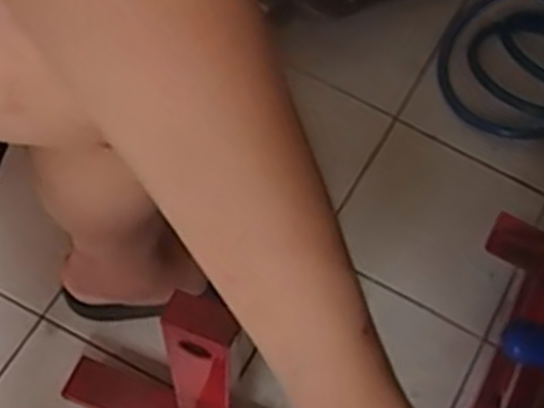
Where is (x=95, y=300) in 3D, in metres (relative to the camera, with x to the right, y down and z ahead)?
(-0.167, 0.092, 0.789)

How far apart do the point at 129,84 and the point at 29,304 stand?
58.0 cm

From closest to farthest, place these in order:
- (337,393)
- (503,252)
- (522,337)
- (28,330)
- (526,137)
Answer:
(337,393) < (522,337) < (503,252) < (28,330) < (526,137)

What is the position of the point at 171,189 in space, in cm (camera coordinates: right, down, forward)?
(-3.5, -0.5, 29.4)

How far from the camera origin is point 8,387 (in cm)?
78.9

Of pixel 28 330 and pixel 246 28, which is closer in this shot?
pixel 246 28

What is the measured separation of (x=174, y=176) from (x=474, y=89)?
0.699 metres

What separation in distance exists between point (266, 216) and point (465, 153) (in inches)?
27.27

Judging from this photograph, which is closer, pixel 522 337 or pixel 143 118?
pixel 143 118

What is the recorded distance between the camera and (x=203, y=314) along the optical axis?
44.4cm

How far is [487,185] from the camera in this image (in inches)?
35.87

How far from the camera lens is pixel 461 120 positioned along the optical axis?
36.82 inches

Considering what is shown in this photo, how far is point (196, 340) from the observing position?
1.456 feet

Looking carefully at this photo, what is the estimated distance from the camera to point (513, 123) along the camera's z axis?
0.905 m

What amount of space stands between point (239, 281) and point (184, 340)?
18.4 cm

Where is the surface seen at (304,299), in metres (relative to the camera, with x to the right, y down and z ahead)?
(0.011, 0.032, 0.269)

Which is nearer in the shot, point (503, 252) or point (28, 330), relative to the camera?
point (503, 252)

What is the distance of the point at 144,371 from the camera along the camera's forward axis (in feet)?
2.600

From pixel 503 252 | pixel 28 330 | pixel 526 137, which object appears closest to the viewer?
pixel 503 252

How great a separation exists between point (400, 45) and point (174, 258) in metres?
0.397

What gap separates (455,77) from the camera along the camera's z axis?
936 millimetres

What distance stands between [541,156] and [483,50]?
13.6 centimetres

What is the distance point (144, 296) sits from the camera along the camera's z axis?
75.6 cm
